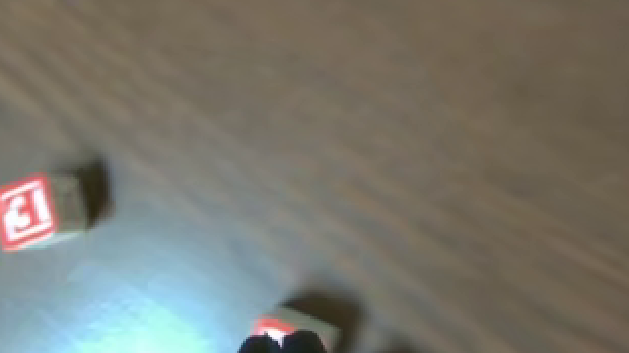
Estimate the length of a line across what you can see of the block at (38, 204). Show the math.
Real span: about 3.4 cm
Edge pixels: (33, 175), (47, 244)
Apparent span = sqrt((47 - 33)^2 + (244 - 175)^2) = 70 px
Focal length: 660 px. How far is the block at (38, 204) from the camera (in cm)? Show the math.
Distance = focal length * real span / apparent span = 660 * 3.4 / 70 = 32.1 cm
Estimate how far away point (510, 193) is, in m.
0.28
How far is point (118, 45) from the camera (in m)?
0.34
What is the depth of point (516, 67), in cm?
29.0
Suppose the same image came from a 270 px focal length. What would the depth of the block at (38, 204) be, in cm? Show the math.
Distance = focal length * real span / apparent span = 270 * 3.4 / 70 = 13.1 cm
